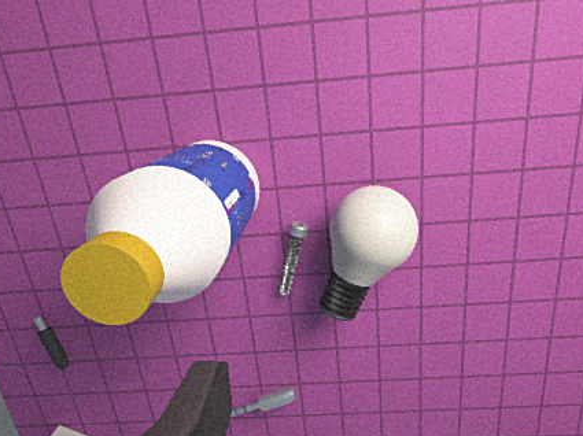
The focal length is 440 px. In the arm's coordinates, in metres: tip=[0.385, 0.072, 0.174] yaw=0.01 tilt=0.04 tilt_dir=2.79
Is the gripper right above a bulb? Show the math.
Bulb: pixel (366, 246)
Spot straight below the gripper: (387, 212)
Offset right in the picture ≈ -0.011 m
Offset up in the picture ≈ -0.017 m
Picture right, in the arm's axes = (cos(yaw), sin(yaw)) = (cos(0.01), sin(0.01)) = (1.000, 0.010)
Picture up, in the arm's axes = (-sin(yaw), cos(yaw)) = (-0.010, 1.000)
Move = offset right · picture right + offset up · picture up = -0.011 · (1.000, 0.010) + (-0.017) · (-0.010, 1.000) = (-0.011, -0.017) m
Goal = tip + move = (0.385, 0.072) + (-0.011, -0.017) = (0.374, 0.055) m
Length of the move = √((-0.011)² + (-0.017)²) = 0.02025 m
Lined up (within 0.02 m)? 0.02025 ≥ 0.02, so no
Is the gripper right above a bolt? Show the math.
Bolt: pixel (292, 254)
Spot straight below the gripper: (387, 212)
Offset right in the picture ≈ -0.054 m
Offset up in the picture ≈ -0.038 m
Picture right, in the arm's axes = (cos(yaw), sin(yaw)) = (cos(0.01), sin(0.01)) = (1.000, 0.010)
Picture up, in the arm's axes = (-sin(yaw), cos(yaw)) = (-0.010, 1.000)
Move = offset right · picture right + offset up · picture up = -0.054 · (1.000, 0.010) + (-0.038) · (-0.010, 1.000) = (-0.054, -0.039) m
Goal = tip + move = (0.385, 0.072) + (-0.054, -0.039) = (0.331, 0.033) m
Length of the move = √((-0.054)² + (-0.039)²) = 0.067 m
Lined up (within 0.02 m)? 0.067 ≥ 0.02, so no
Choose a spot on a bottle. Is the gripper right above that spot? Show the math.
Bottle: pixel (161, 232)
Spot straight below the gripper: (387, 212)
Offset right in the picture ≈ -0.092 m
Offset up in the picture ≈ 0.014 m (measured in the arm's xy plane; from this camera angle, the point appears below the landing spot)
Picture right, in the arm's axes = (cos(yaw), sin(yaw)) = (cos(0.01), sin(0.01)) = (1.000, 0.010)
Picture up, in the arm's axes = (-sin(yaw), cos(yaw)) = (-0.010, 1.000)
Move = offset right · picture right + offset up · picture up = -0.092 · (1.000, 0.010) + 0.014 · (-0.010, 1.000) = (-0.092, 0.013) m
Goal = tip + move = (0.385, 0.072) + (-0.092, 0.013) = (0.293, 0.085) m
Length of the move = √((-0.092)² + 0.013²) = 0.093 m
Lined up (within 0.02 m)? 0.093 ≥ 0.02, so no
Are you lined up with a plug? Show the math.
Plug: pixel (268, 401)
Spot straight below the gripper: (387, 212)
Offset right in the picture ≈ -0.077 m
Offset up in the picture ≈ -0.154 m
Picture right, in the arm's axes = (cos(yaw), sin(yaw)) = (cos(0.01), sin(0.01)) = (1.000, 0.010)
Picture up, in the arm's axes = (-sin(yaw), cos(yaw)) = (-0.010, 1.000)
Move = offset right · picture right + offset up · picture up = -0.077 · (1.000, 0.010) + (-0.154) · (-0.010, 1.000) = (-0.075, -0.155) m
Goal = tip + move = (0.385, 0.072) + (-0.075, -0.155) = (0.310, -0.083) m
Length of the move = √((-0.075)² + (-0.155)²) = 0.172 m
Lined up (within 0.02 m)? 0.172 ≥ 0.02, so no
